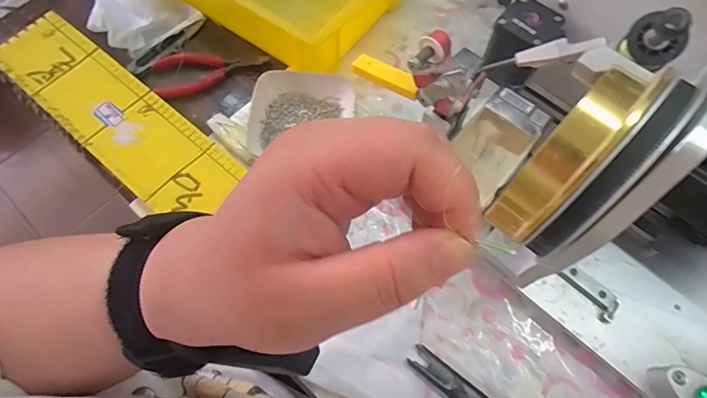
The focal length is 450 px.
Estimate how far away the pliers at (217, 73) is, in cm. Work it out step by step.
Opposite edges: (153, 90), (269, 59)
Actual span across the view ≈ 12.5 cm
Span in pixels = √((269 - 153)² + (90 - 59)²) = 120 px
Distance = focal length · actual span / span in pixels = 450 · 12.5 / 120 = 46.9 cm
